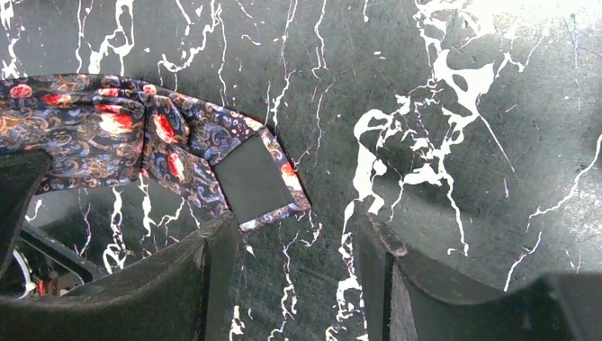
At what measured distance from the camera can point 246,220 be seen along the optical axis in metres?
0.265

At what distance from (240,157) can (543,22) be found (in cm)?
17.7

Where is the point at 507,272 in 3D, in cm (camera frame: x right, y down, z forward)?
(10.5, 5.2, 19.2)

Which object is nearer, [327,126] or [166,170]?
[327,126]

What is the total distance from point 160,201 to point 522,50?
0.255 metres

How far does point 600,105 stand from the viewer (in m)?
0.157

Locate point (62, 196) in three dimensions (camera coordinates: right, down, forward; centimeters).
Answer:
(-21.7, 2.4, 36.1)

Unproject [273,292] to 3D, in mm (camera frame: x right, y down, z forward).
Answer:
(-19, 85, 271)

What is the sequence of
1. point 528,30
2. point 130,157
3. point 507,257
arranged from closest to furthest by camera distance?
point 528,30
point 507,257
point 130,157

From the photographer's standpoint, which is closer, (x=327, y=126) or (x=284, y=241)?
(x=327, y=126)

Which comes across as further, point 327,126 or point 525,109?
point 327,126

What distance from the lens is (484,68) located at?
17.4cm

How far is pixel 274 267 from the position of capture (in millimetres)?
264

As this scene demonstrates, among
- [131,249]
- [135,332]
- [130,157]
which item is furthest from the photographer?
[131,249]

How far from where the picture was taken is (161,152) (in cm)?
27.3

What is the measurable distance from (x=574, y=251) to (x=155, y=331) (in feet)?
0.614

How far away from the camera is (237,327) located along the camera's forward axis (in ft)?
0.978

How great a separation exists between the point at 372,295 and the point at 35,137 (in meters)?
0.215

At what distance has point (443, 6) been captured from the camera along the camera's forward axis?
0.577 feet

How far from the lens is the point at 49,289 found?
1.337 ft

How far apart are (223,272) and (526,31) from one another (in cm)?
15.7

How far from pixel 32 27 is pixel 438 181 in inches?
12.97

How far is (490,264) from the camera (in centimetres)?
19.6
